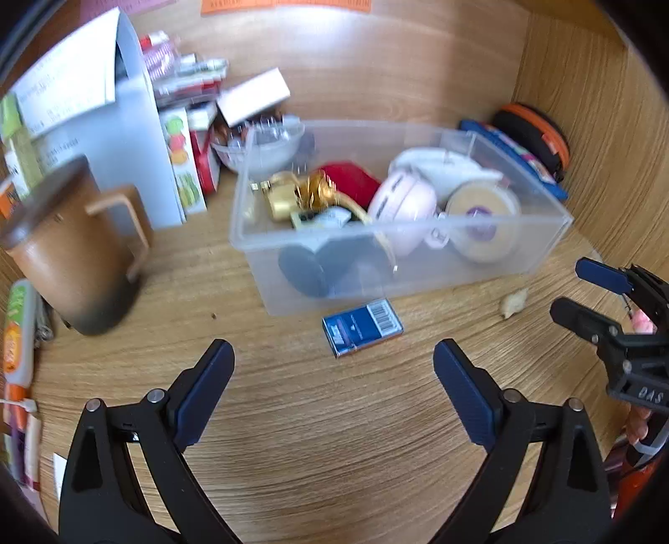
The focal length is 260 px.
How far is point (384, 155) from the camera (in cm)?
25.2
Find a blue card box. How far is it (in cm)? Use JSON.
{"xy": [362, 327], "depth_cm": 15.9}
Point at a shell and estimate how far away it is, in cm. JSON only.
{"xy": [515, 302], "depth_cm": 17.3}
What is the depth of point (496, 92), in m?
0.320
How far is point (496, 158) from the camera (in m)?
0.223
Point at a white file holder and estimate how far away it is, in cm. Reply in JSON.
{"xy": [138, 138], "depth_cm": 15.0}
